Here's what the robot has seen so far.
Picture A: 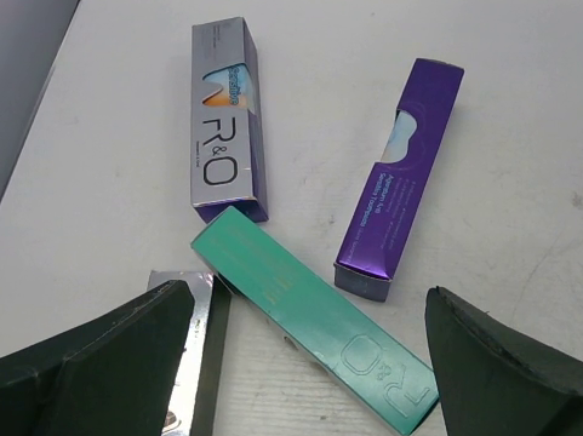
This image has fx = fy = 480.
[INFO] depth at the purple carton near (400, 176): 332 mm
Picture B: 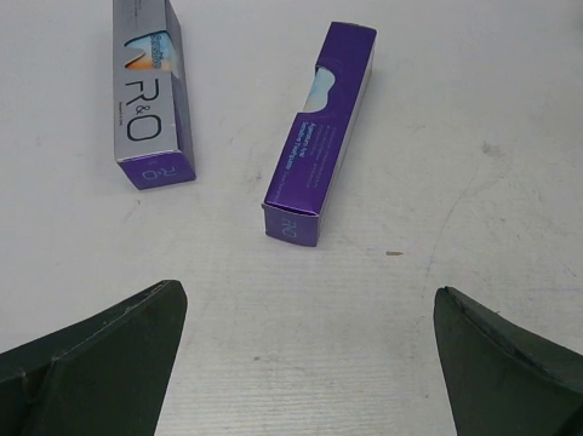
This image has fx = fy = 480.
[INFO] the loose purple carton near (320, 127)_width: 42 mm
